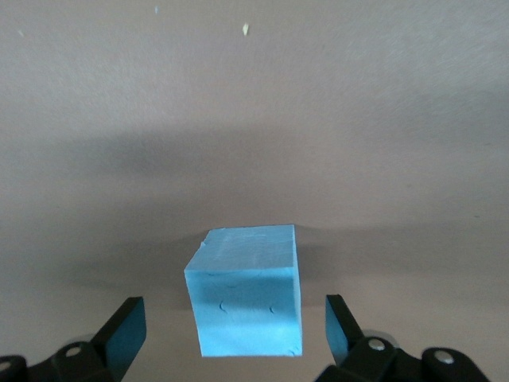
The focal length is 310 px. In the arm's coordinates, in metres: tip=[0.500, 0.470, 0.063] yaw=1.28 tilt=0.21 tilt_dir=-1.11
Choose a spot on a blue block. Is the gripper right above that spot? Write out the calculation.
Blue block: pixel (241, 274)
Going straight down, the gripper lands at: (236, 304)
Offset right in the image ~ 0.004 m
Offset up in the image ~ 0.021 m
Image right, in the arm's axes = (cos(yaw), sin(yaw)) = (cos(1.28), sin(1.28)) = (0.287, 0.958)
Image up, in the arm's axes = (-sin(yaw), cos(yaw)) = (-0.958, 0.287)
Move = offset right * image right + offset up * image up = 0.004 * (0.287, 0.958) + 0.021 * (-0.958, 0.287) = (-0.019, 0.010) m
Target = tip + move = (0.500, 0.470) + (-0.019, 0.010) = (0.481, 0.480) m
Distance to move = sqrt((-0.019)**2 + 0.010**2) = 0.021 m
Lined up (within 0.02 m)? 0.021 >= 0.02, so no
